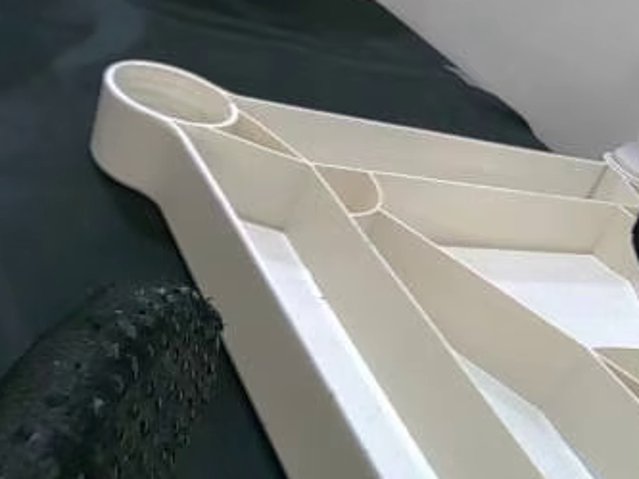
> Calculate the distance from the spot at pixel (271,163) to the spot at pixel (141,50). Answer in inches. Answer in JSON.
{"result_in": 6.6}
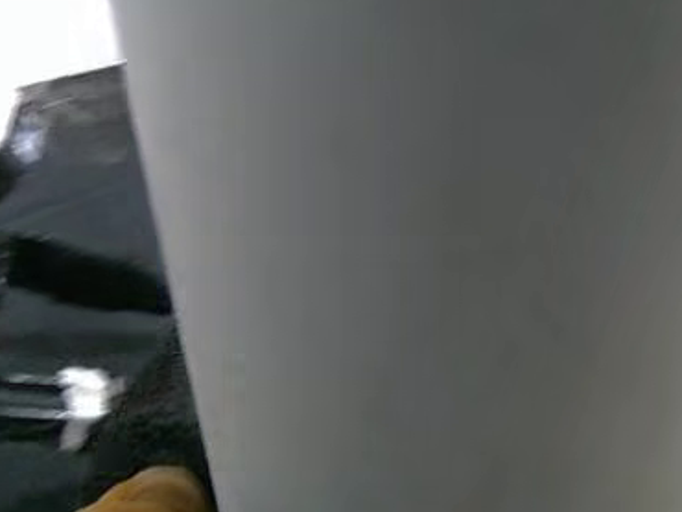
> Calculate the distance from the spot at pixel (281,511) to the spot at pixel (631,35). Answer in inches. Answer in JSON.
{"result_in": 1.8}
